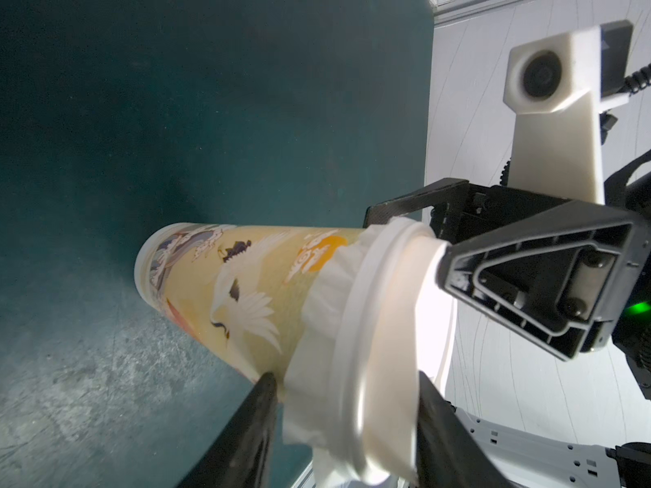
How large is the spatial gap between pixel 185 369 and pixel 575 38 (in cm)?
29.4

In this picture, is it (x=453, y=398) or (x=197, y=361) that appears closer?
(x=197, y=361)

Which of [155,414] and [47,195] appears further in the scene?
[155,414]

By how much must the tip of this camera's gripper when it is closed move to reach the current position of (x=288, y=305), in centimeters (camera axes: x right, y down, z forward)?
(-1.9, -2.9, -0.2)

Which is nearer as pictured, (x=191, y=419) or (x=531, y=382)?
(x=191, y=419)

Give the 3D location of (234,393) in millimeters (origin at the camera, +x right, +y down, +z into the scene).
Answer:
(-80, 124, 252)

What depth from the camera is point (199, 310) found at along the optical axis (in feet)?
0.408

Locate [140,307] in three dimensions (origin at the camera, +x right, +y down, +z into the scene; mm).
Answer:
(-118, 38, 185)

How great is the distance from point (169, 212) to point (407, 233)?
0.168 meters

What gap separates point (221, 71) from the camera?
207mm

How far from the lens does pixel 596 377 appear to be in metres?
0.527

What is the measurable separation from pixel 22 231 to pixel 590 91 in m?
0.273

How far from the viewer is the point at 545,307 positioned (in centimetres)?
12.0

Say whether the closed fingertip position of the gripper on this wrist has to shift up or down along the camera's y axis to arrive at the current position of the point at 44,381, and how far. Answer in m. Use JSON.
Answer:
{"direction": "down", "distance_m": 0.018}

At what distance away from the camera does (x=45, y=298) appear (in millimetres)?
149

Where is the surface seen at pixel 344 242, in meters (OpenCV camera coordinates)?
(0.007, -0.001, 0.097)

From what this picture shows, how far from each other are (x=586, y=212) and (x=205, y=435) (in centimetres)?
28.8

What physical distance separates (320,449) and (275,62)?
0.270m

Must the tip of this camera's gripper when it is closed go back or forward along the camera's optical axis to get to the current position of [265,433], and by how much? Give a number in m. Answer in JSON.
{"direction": "back", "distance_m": 0.019}

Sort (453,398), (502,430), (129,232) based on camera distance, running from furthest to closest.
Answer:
(453,398) > (502,430) > (129,232)

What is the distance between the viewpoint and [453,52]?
61.4 centimetres

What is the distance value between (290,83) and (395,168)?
0.276 meters

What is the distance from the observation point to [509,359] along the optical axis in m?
0.616

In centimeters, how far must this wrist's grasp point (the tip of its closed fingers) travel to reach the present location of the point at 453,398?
76.9

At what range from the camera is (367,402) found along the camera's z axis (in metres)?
0.073

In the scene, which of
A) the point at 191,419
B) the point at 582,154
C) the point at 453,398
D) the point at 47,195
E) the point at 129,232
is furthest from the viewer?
the point at 453,398

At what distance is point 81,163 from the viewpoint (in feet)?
0.504
